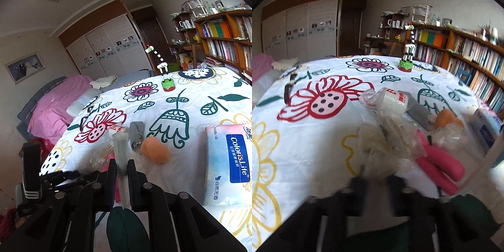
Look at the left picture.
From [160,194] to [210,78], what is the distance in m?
0.454

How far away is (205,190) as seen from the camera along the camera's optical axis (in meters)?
0.098

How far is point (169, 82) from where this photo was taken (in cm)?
36.2

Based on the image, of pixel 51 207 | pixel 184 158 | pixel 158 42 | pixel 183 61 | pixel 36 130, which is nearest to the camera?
pixel 51 207

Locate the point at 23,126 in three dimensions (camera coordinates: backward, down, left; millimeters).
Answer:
(-1564, -11, 1841)

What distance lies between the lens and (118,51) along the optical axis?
3105 mm

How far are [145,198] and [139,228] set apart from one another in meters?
0.118

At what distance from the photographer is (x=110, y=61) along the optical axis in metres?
3.336

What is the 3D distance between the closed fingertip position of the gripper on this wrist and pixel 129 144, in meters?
0.144

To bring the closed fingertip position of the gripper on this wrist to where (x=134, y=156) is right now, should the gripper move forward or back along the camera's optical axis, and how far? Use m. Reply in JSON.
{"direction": "forward", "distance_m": 0.113}

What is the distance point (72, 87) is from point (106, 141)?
2.043 metres

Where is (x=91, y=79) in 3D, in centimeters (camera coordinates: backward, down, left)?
(-253.1, -107.0, 79.1)

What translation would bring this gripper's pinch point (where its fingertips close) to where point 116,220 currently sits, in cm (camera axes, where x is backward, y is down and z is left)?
(-2.0, 11.0, 0.9)

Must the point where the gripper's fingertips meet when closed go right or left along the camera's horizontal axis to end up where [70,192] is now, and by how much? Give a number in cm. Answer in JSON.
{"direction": "left", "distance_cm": 8.5}

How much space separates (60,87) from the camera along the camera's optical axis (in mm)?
1959

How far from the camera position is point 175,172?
176 millimetres

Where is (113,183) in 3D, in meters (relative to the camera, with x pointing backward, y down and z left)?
(-0.083, 0.044, 0.009)

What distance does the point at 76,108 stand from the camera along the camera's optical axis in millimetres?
1495

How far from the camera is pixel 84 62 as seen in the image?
134.82 inches

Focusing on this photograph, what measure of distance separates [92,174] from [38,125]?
67.64 inches

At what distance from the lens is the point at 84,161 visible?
292mm

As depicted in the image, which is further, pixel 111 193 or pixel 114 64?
pixel 114 64

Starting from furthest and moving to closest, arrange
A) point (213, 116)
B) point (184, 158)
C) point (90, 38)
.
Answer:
point (90, 38)
point (213, 116)
point (184, 158)

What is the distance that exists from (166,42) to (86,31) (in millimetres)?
3254

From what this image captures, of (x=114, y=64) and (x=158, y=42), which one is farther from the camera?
(x=158, y=42)

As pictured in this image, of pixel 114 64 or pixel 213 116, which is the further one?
pixel 114 64

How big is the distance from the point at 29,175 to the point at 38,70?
3189 mm
